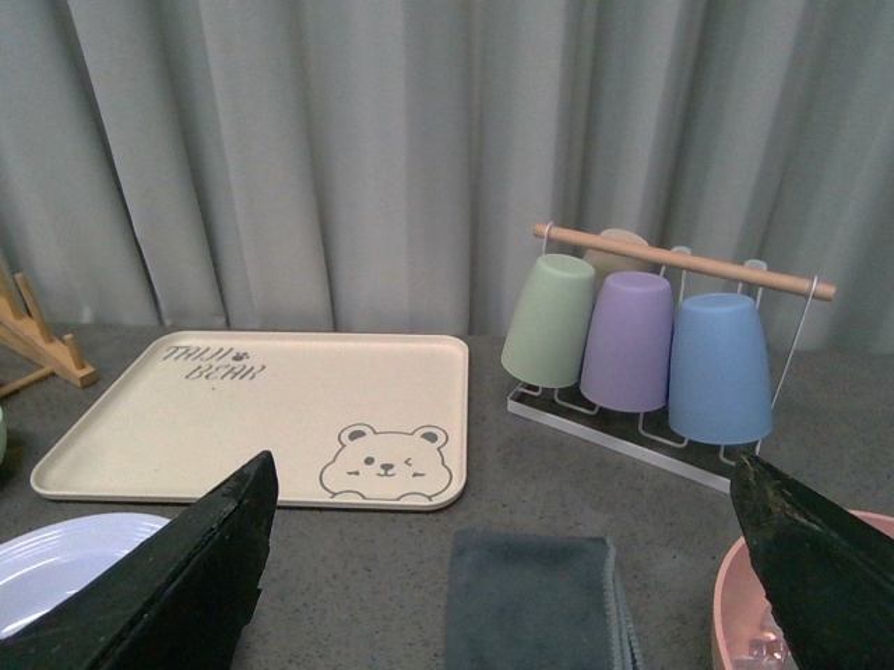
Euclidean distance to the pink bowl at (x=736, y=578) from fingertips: 28.7 cm
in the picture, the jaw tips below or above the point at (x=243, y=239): below
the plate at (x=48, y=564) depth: 38.4 cm
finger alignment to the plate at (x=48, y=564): 28.7 cm left / 25.8 cm down
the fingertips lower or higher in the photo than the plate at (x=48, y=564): higher
